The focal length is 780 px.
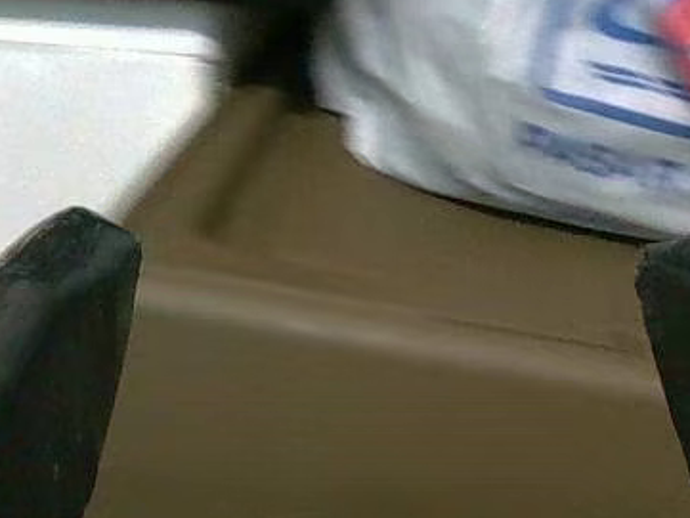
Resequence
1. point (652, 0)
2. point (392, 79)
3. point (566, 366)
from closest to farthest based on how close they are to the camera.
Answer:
point (566, 366)
point (652, 0)
point (392, 79)

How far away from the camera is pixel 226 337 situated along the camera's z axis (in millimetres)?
256

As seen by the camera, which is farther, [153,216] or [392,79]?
[392,79]

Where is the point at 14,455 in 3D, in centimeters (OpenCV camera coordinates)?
(-2.7, 1.6, 6.3)

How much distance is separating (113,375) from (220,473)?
190mm

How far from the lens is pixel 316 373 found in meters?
0.255

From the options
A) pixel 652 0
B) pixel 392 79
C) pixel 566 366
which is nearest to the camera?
pixel 566 366

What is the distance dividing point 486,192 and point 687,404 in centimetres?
26.2

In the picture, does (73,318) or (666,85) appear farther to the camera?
(666,85)

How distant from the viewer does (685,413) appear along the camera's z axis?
9.2cm

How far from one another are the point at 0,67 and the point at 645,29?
31.2cm

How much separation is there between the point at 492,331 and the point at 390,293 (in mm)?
41

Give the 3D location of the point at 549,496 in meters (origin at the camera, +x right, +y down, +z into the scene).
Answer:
(0.067, 0.078, 0.260)

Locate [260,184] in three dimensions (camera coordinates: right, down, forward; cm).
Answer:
(-3.8, -3.4, 35.1)

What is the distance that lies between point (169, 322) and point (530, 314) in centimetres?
12.9

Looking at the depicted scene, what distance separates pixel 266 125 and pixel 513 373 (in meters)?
0.204

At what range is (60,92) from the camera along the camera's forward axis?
1.319 ft

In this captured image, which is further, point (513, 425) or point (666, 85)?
point (666, 85)

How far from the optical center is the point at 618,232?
35.1cm

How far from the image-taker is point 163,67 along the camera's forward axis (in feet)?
1.287

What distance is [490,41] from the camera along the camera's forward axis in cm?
31.7

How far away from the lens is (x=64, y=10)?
0.374m

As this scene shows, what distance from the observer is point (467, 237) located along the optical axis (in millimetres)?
336
